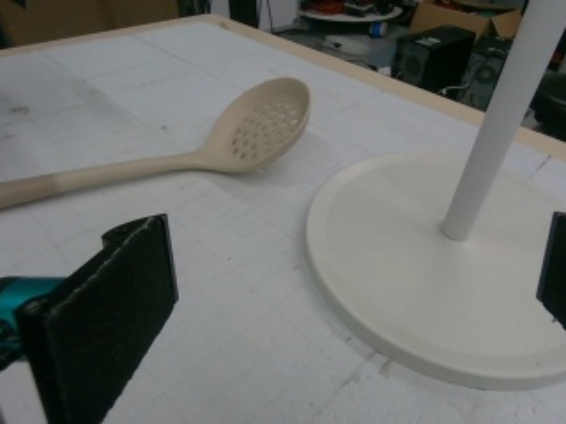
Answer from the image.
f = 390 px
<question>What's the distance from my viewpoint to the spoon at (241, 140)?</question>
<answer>347mm.</answer>
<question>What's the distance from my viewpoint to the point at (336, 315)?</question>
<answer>221mm.</answer>
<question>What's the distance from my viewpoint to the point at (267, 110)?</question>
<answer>352mm.</answer>
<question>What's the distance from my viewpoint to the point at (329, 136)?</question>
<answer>378mm.</answer>
